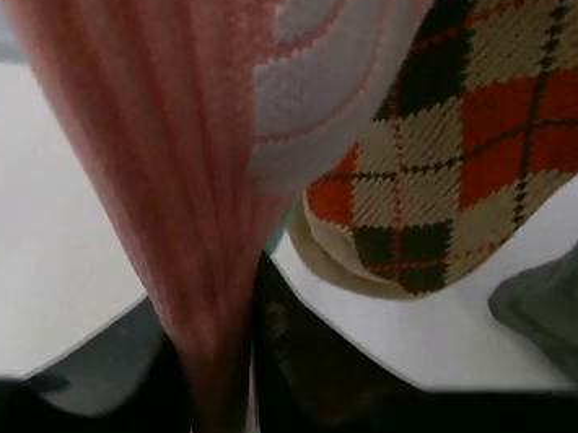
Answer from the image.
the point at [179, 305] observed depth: 3 inches
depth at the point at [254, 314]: 4 inches
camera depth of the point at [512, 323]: 12 inches
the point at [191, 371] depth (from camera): 4 inches
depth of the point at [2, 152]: 15 inches
